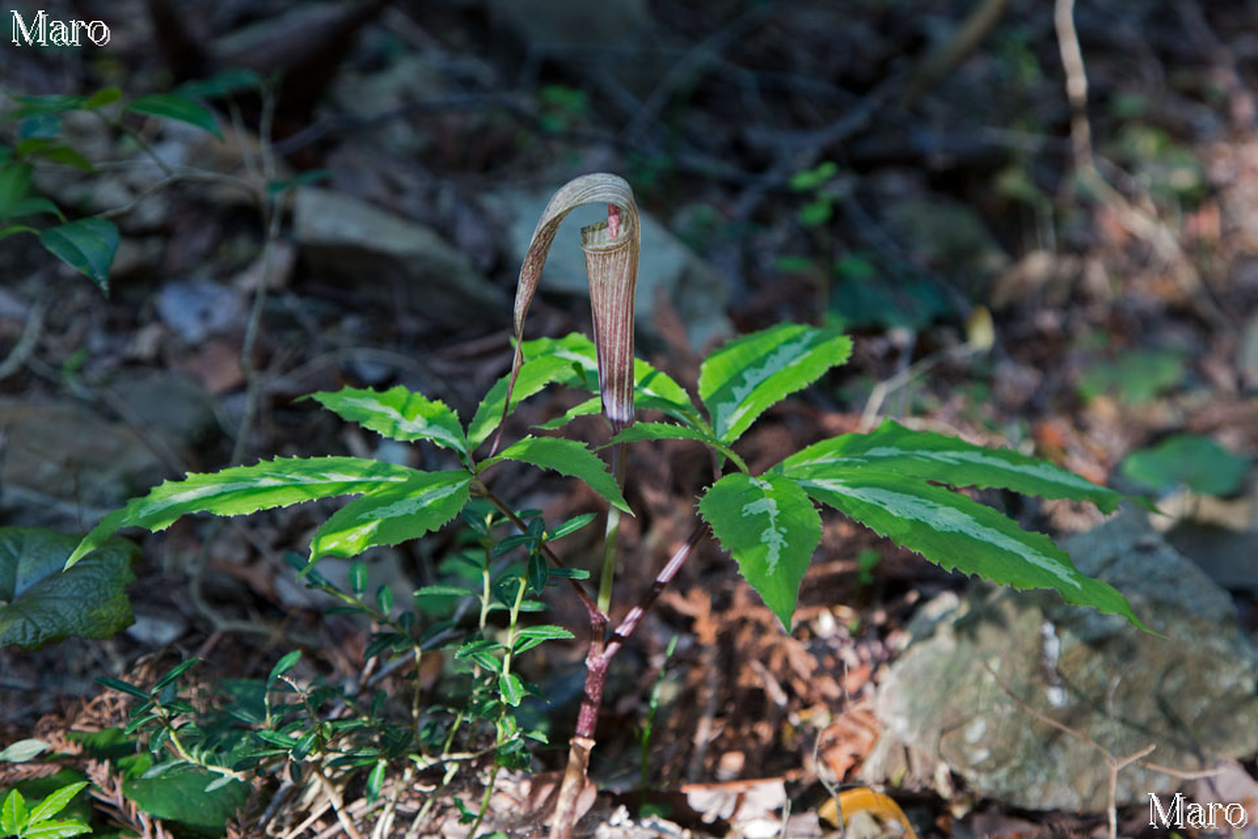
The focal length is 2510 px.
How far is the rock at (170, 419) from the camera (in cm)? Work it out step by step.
Edge pixels: (120, 379), (215, 440)
Real span ≈ 6.0 cm
Apparent span = √((215 − 120)² + (440 − 379)²) = 113 px
Distance = focal length × real span ÷ apparent span = 2510 × 6.0 ÷ 113 = 133.3 cm
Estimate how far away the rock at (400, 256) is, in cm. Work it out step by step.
Edge pixels: (293, 218), (508, 306)
Real span ≈ 15.5 cm
Apparent span = √((508 − 293)² + (306 − 218)²) = 232 px
Distance = focal length × real span ÷ apparent span = 2510 × 15.5 ÷ 232 = 167.7 cm
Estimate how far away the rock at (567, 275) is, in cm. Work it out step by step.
Edge pixels: (507, 225), (731, 325)
Real span ≈ 17.9 cm
Apparent span = √((731 − 507)² + (325 − 225)²) = 245 px
Distance = focal length × real span ÷ apparent span = 2510 × 17.9 ÷ 245 = 183.4 cm
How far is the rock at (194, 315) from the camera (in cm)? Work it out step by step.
Edge pixels: (154, 306), (244, 306)
Real span ≈ 5.8 cm
Apparent span = 244 − 154 = 90 px
Distance = focal length × real span ÷ apparent span = 2510 × 5.8 ÷ 90 = 161.8 cm
